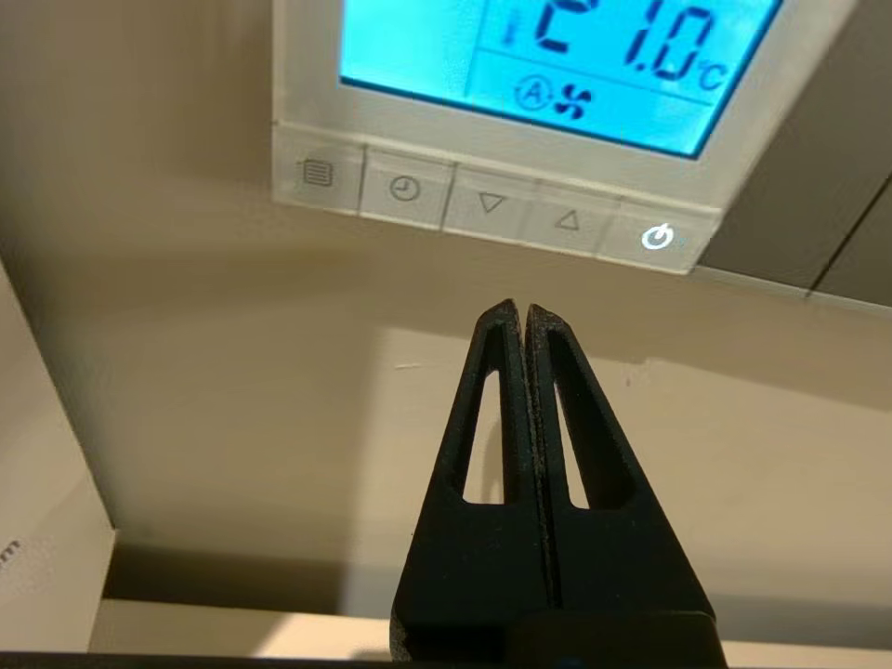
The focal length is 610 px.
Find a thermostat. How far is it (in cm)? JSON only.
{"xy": [552, 124], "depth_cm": 10.4}
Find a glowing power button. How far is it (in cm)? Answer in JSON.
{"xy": [660, 235], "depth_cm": 11.9}
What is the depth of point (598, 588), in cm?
7.1
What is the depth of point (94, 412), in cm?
18.0
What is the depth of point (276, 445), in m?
0.194
